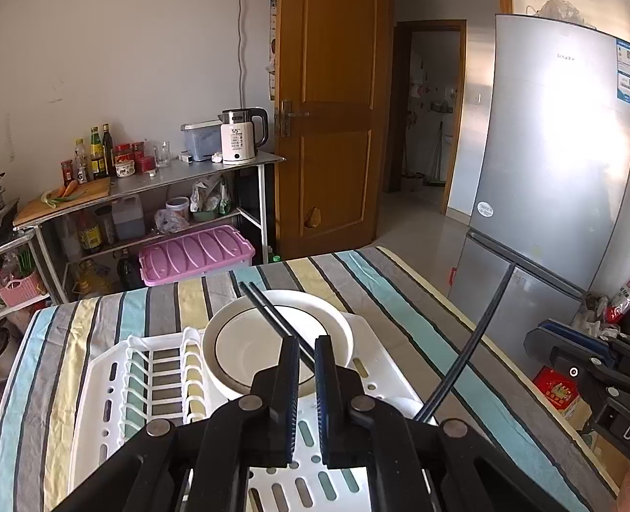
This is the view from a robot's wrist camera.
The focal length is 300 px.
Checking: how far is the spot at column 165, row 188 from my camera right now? 1.43 meters
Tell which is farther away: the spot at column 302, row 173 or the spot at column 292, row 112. The spot at column 302, row 173
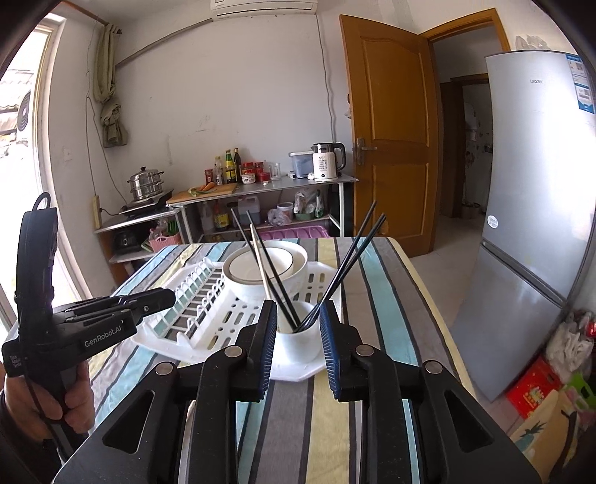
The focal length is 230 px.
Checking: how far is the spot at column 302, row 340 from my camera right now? 0.26 meters
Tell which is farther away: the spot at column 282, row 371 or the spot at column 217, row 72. The spot at column 217, row 72
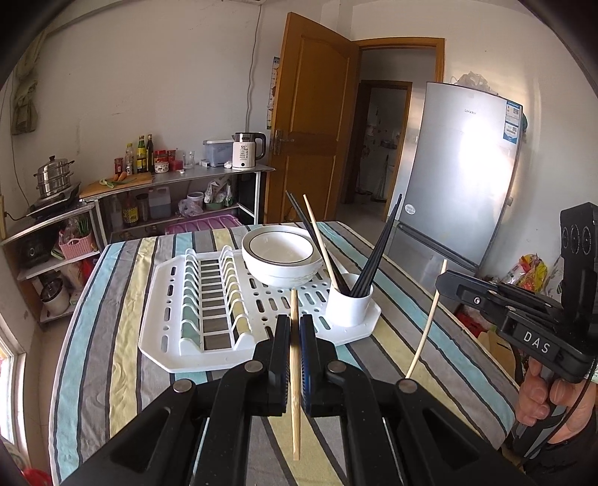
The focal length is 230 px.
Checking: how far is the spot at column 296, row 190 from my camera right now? 1.74 meters
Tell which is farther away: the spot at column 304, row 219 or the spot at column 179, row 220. The spot at column 179, row 220
